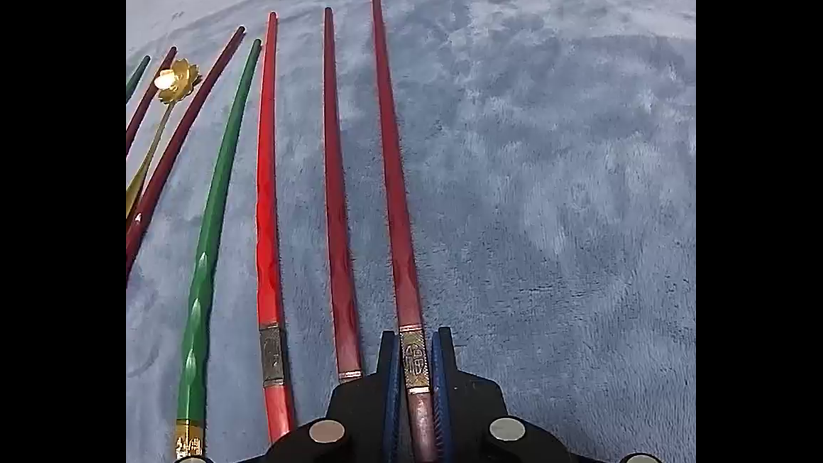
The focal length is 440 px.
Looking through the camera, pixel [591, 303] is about 0.119 m away.
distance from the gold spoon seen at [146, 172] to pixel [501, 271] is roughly 0.169 m
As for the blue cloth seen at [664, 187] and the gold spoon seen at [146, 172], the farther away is the gold spoon.
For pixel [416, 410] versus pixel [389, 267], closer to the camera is pixel [416, 410].
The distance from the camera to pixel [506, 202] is 0.143 m.
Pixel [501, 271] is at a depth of 0.130 m.
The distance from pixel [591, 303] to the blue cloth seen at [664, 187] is 0.054 m.
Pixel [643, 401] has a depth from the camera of 0.102 m.
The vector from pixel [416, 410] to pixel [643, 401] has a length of 0.062 m.
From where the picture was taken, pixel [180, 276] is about 0.149 m away.
